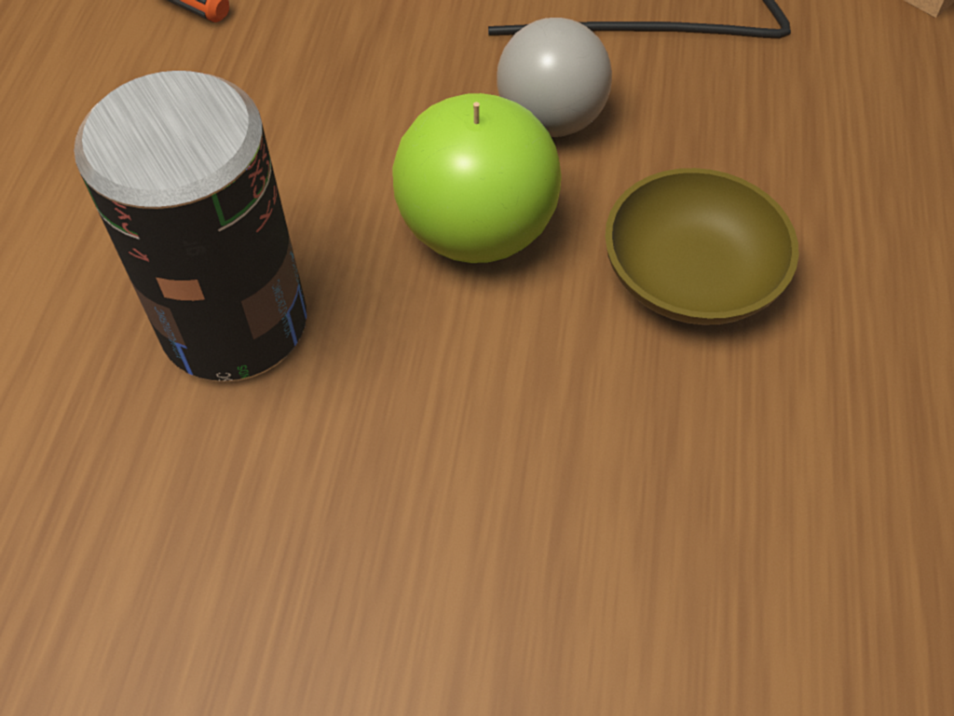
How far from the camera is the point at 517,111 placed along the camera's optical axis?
1.481ft

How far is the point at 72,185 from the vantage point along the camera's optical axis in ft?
1.692

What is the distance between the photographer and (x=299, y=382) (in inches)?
17.85

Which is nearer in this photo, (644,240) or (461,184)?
(461,184)

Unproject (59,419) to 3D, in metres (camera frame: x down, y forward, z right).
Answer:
(0.026, 0.444, -0.178)

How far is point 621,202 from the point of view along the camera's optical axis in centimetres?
47.7

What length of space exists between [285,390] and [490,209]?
118 mm

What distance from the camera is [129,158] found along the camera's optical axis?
36.0 cm

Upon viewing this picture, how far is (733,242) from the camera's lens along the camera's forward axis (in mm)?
489

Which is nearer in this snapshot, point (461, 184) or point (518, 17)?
point (461, 184)

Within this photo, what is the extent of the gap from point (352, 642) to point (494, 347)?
14.3 cm

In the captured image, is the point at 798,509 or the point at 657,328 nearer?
the point at 798,509

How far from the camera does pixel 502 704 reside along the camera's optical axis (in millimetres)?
379

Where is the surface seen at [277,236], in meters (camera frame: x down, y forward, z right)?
(-0.047, 0.405, -0.078)

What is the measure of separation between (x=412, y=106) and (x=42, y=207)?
0.625 feet

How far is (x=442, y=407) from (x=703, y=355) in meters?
0.118

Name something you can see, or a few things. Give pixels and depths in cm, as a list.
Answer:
- bowl (701,245): 48.9 cm
- ball (556,74): 48.7 cm

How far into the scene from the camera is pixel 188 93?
37.7cm
